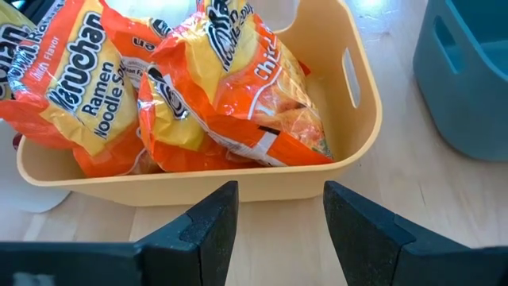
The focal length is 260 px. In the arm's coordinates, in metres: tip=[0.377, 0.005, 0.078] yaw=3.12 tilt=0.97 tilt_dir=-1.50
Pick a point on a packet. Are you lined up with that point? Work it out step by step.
Packet: at (184, 150)
Where the gripper would land, going straight down: (288, 242)
Offset right in the image ≈ -0.047 m
Offset up in the image ≈ 0.025 m
Image right, in the arm's axes = (cos(yaw), sin(yaw)) = (cos(3.12), sin(3.12)) = (-1.000, 0.022)
Image up, in the arm's axes = (-sin(yaw), cos(yaw)) = (-0.022, -1.000)
Move = offset right * image right + offset up * image up = -0.047 * (-1.000, 0.022) + 0.025 * (-0.022, -1.000) = (0.046, -0.026) m
Target = tip + move = (0.377, 0.005) + (0.046, -0.026) = (0.423, -0.021) m
Length of the move = sqrt(0.046^2 + (-0.026)^2) = 0.053 m
Lined up (within 0.02 m)? 0.053 >= 0.02, so no
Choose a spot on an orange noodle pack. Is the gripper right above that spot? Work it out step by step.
Orange noodle pack: at (232, 70)
Where the gripper would land, going straight down: (288, 242)
Offset right in the image ≈ -0.020 m
Offset up in the image ≈ 0.058 m
Image right, in the arm's axes = (cos(yaw), sin(yaw)) = (cos(3.12), sin(3.12)) = (-1.000, 0.022)
Image up, in the arm's axes = (-sin(yaw), cos(yaw)) = (-0.022, -1.000)
Move = offset right * image right + offset up * image up = -0.020 * (-1.000, 0.022) + 0.058 * (-0.022, -1.000) = (0.019, -0.058) m
Target = tip + move = (0.377, 0.005) + (0.019, -0.058) = (0.396, -0.053) m
Length of the move = sqrt(0.019^2 + (-0.058)^2) = 0.061 m
Lined up (within 0.02 m)? 0.061 >= 0.02, so no
